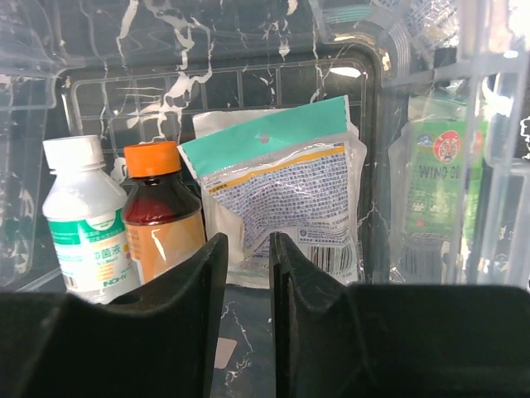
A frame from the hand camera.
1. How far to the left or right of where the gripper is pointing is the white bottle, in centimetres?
left by 9.2 cm
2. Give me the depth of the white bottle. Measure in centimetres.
18.0 cm
